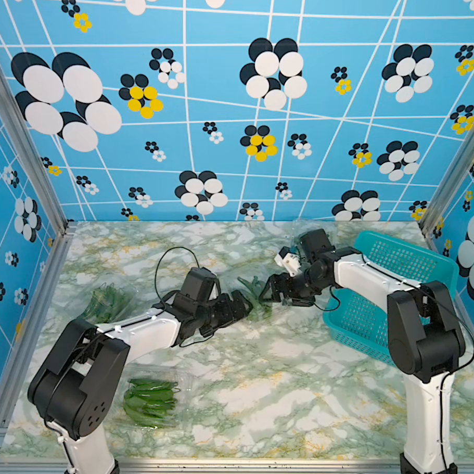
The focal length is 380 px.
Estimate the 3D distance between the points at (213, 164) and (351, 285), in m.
0.563
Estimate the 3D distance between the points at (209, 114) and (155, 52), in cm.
19.2
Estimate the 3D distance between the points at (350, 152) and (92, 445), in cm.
94.8
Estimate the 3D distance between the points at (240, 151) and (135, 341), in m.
0.687
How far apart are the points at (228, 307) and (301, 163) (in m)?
0.512
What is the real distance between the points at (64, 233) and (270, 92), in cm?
76.2
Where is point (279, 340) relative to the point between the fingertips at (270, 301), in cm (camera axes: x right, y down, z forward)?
2.0, 9.7, -2.0
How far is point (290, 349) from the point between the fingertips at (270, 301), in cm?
12.9
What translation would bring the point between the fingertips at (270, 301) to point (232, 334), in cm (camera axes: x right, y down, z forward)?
-10.0, 8.4, -0.5
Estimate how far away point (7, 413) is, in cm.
87.5
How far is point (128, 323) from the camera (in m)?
0.593
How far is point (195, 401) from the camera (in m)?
0.877
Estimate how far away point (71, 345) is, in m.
0.506
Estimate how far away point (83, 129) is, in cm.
100.9
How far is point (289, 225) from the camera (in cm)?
123.2
